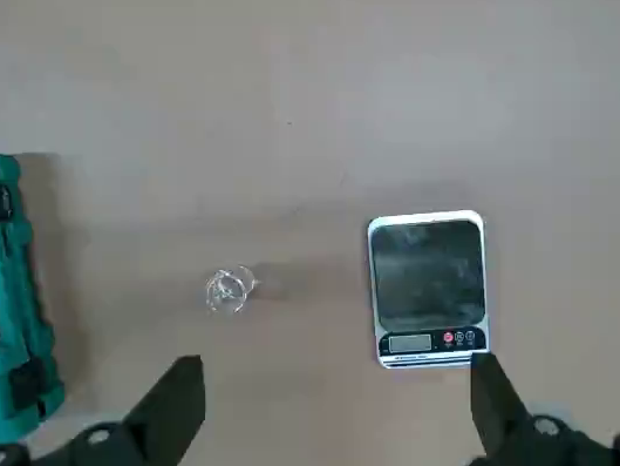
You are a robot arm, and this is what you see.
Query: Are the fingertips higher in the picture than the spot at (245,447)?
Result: Yes.
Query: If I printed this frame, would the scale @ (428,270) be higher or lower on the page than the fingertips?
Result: Higher.
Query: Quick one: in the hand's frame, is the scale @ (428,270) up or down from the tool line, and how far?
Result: 88 millimetres down.
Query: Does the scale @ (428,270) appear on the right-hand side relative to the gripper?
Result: Yes.
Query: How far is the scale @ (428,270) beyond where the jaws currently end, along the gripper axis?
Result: 416 millimetres.
